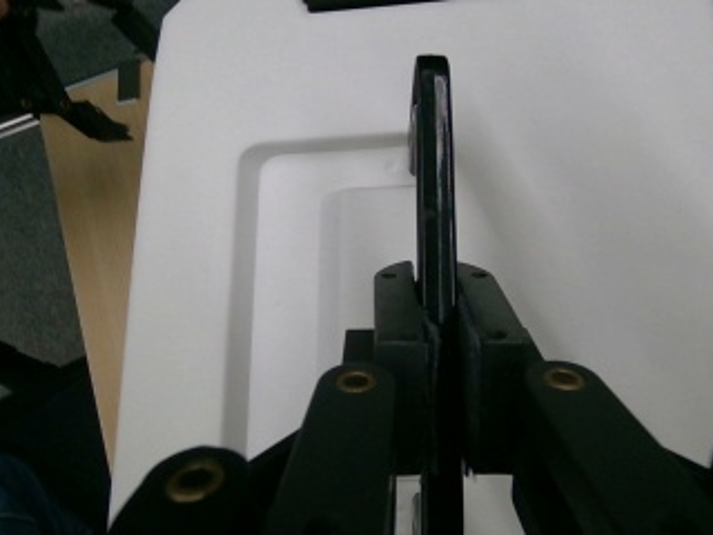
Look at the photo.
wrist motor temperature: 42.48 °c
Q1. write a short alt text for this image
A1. a black gripper pinching a slim dark object above a white surface.

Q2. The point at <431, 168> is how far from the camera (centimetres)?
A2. 9.5

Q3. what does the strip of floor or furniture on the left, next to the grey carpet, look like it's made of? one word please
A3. wood

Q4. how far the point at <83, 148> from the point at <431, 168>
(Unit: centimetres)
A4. 46.6

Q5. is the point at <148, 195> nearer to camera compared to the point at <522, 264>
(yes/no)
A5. no

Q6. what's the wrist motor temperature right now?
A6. 42.48 °c

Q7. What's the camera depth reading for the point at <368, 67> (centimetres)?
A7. 19.0

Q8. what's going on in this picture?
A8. a black robot gripper is holding a thin, dark, flat object upright over a white surface with a recessed rectangular shape in it.

